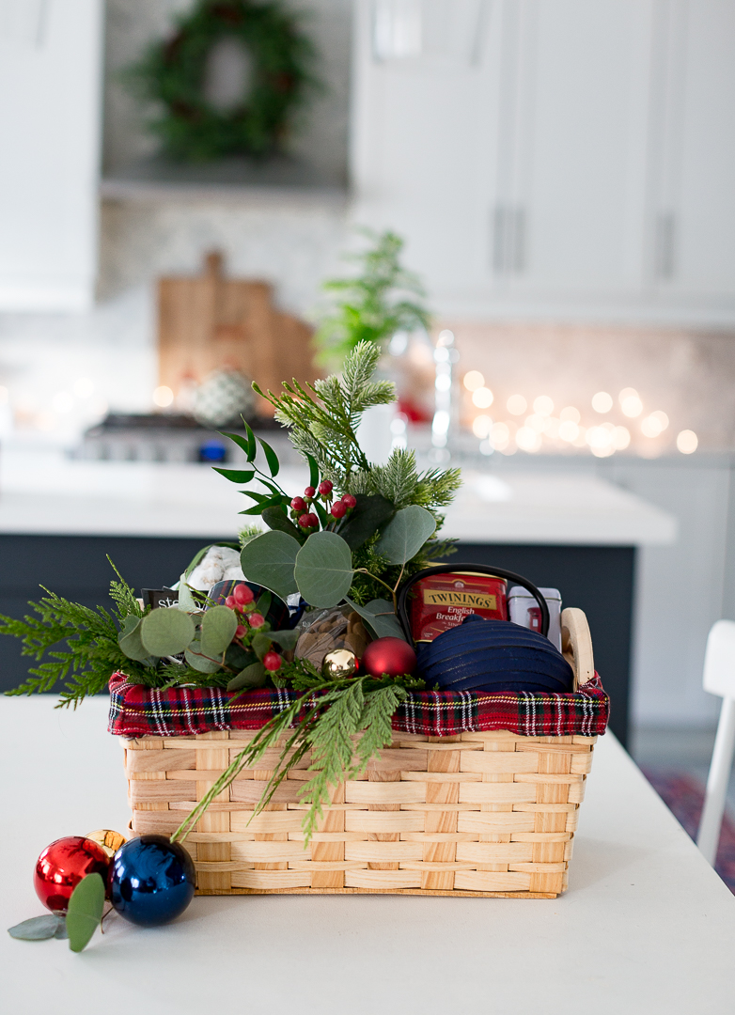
### How wide is the blue glass ornament at (x=151, y=880) where the fingers would close on it?
approximately 5.8 cm

### longest dimension the red plaid fabric liner
approximately 35.1 cm

### If I'm looking through this camera, how far away is the twinings tea box at (x=454, y=601)?
approximately 116.1 cm

### What is the depth value of the red plaid fabric liner?
approximately 105.5 cm

